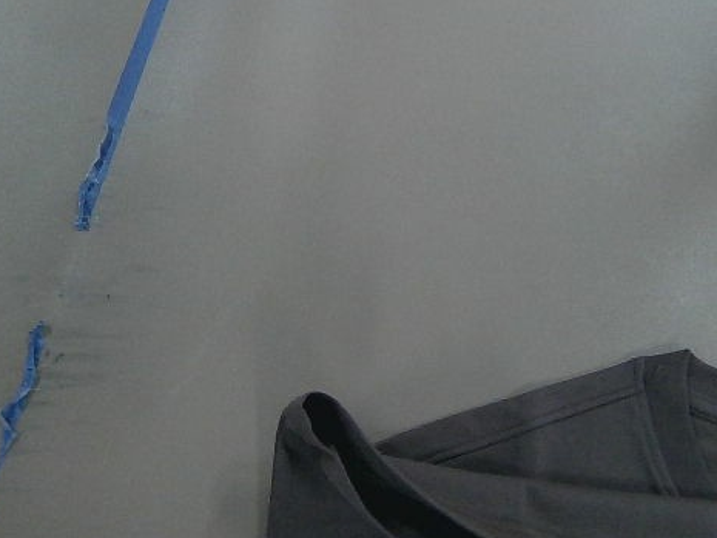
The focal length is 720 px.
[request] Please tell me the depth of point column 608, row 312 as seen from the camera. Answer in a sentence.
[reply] The distance between the lens and point column 608, row 312 is 319 mm.
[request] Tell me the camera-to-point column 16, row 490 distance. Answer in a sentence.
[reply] Point column 16, row 490 is at a depth of 295 mm.
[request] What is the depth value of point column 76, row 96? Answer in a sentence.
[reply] Relative to the camera, point column 76, row 96 sits at a depth of 359 mm.
